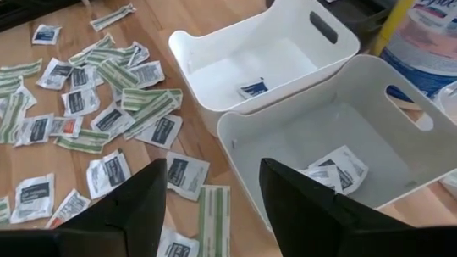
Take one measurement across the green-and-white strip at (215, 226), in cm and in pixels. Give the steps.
Physical size ≈ 3.3 cm
Endpoints: (199, 226), (229, 226)
Apparent size = 229 - 199 = 30 px
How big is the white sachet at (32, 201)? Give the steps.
Physical size ≈ 5.3 cm
Endpoints: (32, 178), (32, 219)
Apparent size = 219 - 178 = 41 px
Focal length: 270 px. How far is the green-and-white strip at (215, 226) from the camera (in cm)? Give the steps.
Distance from the camera = focal length × physical size / apparent size = 270 × 3.3 / 30 = 29.7 cm
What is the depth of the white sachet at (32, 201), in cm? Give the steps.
Distance from the camera = focal length × physical size / apparent size = 270 × 5.3 / 41 = 34.9 cm
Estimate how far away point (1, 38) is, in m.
0.523
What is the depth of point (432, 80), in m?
0.289
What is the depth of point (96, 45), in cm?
47.5
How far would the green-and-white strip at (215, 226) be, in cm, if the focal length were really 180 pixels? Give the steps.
Distance from the camera = focal length × physical size / apparent size = 180 × 3.3 / 30 = 19.8 cm
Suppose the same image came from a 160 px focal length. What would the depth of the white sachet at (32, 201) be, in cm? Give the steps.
Distance from the camera = focal length × physical size / apparent size = 160 × 5.3 / 41 = 20.7 cm
